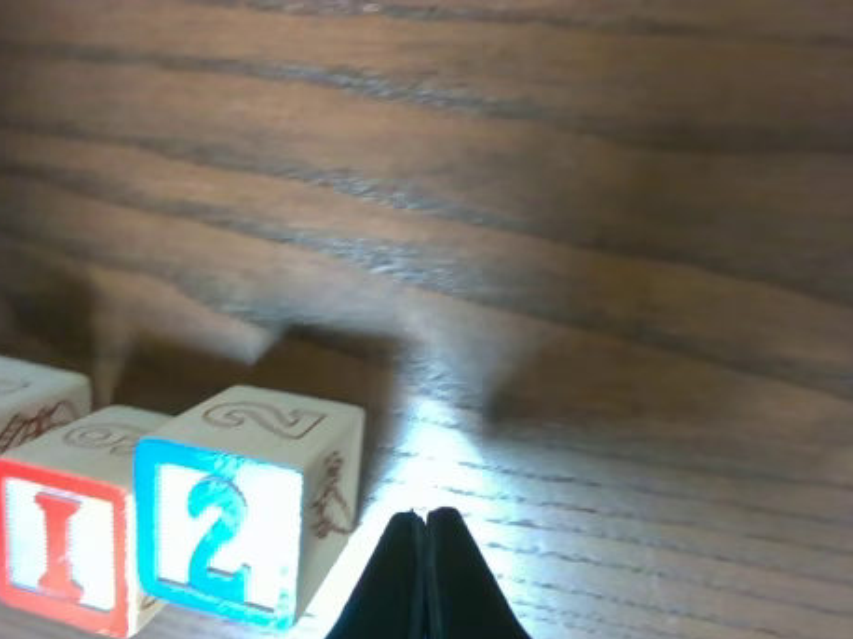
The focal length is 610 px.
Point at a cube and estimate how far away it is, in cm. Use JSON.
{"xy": [246, 468], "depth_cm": 9.3}
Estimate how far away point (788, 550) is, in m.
0.11
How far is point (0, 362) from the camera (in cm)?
13.4
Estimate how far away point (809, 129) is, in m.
0.09
